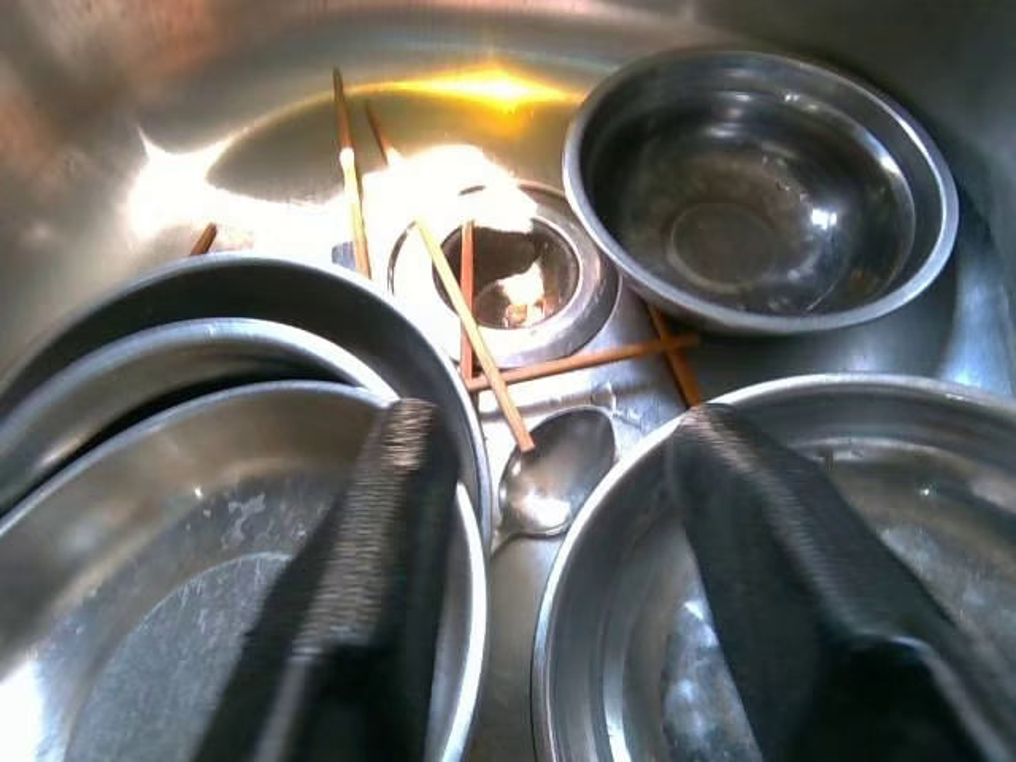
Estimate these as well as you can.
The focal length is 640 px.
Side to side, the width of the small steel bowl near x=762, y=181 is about 16.0 cm.
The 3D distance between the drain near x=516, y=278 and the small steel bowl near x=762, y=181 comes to 12.6 cm.
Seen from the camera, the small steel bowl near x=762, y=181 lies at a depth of 30.7 cm.
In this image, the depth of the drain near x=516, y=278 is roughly 31.4 cm.
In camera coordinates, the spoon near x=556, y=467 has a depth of 25.0 cm.
